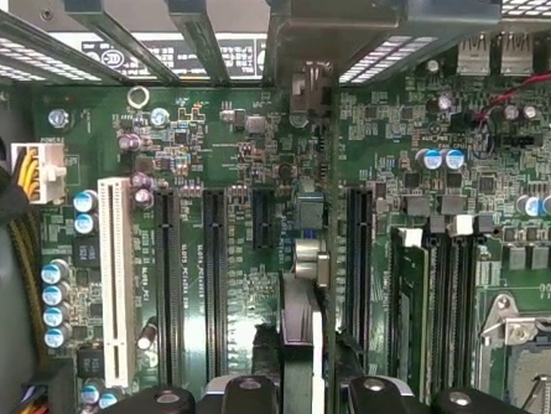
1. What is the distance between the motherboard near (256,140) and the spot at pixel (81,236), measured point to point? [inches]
Around 3.3 in, point to point.
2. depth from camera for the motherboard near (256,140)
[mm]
Roughly 207 mm from the viewpoint.
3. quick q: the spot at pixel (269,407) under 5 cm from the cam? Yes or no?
no
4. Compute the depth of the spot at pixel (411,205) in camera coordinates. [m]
The camera is 0.209 m from the spot at pixel (411,205).
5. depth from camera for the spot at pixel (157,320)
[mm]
Roughly 212 mm.
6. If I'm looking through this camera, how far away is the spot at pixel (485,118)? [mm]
About 188 mm.
